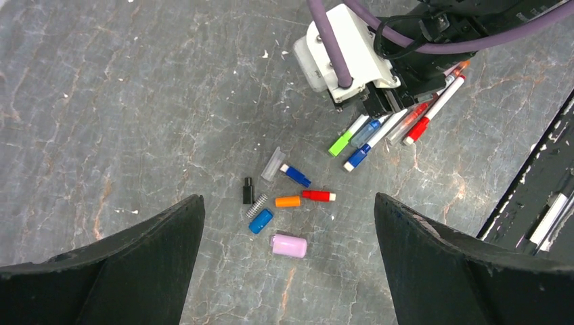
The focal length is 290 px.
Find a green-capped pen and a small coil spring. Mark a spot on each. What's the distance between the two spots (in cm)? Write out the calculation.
Green-capped pen: at (341, 142), depth ≈ 36.1 cm
Small coil spring: at (262, 199), depth ≈ 36.6 cm
Gap in the image plane ≈ 12.1 cm
Depth gap = 36.6 − 36.1 = 0.5 cm
Straight-line distance = √(gap in the image plane² + depth gap²) = √(12.1² + 0.5²) = 12.1 cm
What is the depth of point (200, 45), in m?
0.388
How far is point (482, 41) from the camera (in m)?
0.191
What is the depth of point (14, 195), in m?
0.389
